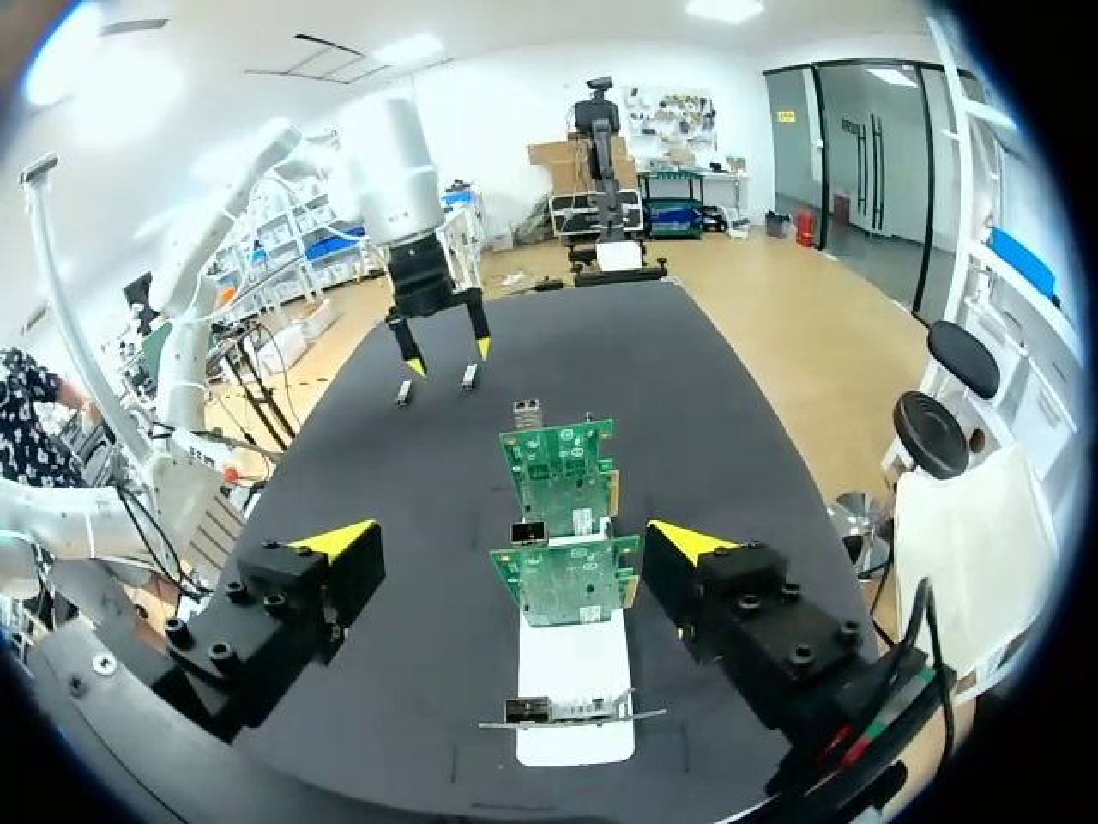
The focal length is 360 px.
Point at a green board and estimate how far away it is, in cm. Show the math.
Pixel: (561, 479)
Opposite edges: (514, 486), (613, 475)
Size in the image = sqrt((613 - 514)^2 + (486 - 475)^2) = 100 px
Real size: about 6.5 cm
Depth = focal length * real size / size in the image = 360 * 6.5 / 100 = 23.4 cm
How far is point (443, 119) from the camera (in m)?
2.771
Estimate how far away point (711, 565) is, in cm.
6.7
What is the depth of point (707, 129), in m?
2.803
